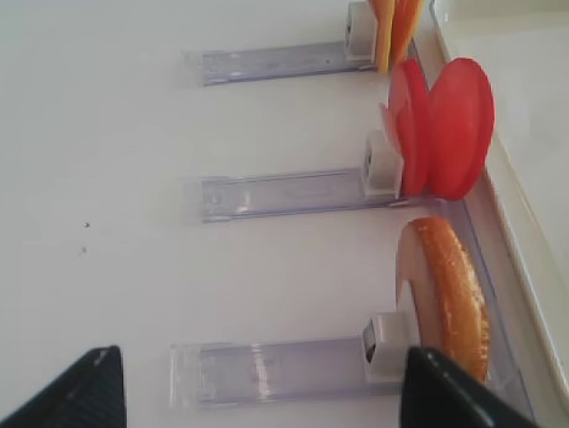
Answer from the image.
Q: Which way must you shift to be aligned with the tomato slice at [460, 94]: left or right?
A: right
Q: How far in front of the tool tip does the tomato slice at [460, 94] sit along the approach axis, ignoring sideways offset, in millimeters? Just the number.
A: 241
